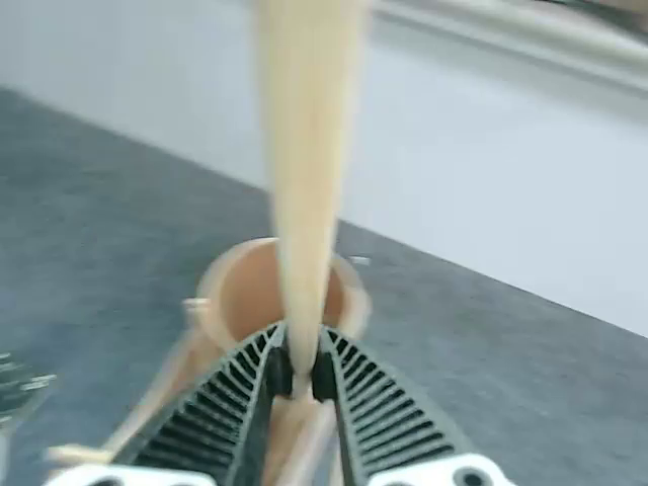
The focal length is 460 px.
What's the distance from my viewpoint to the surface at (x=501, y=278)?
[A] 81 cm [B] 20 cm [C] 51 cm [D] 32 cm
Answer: C
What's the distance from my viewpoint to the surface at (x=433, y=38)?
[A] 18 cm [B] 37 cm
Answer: B
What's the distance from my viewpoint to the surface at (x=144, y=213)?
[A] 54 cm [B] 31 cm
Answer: A
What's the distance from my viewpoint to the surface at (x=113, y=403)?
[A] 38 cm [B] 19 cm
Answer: A
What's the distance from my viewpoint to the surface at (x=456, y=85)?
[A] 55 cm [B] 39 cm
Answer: B
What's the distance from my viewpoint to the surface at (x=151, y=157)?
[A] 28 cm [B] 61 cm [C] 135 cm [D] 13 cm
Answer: B
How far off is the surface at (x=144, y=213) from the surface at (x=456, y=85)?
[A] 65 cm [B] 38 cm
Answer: B
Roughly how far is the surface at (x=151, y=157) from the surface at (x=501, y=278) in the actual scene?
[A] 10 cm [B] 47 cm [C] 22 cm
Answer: B
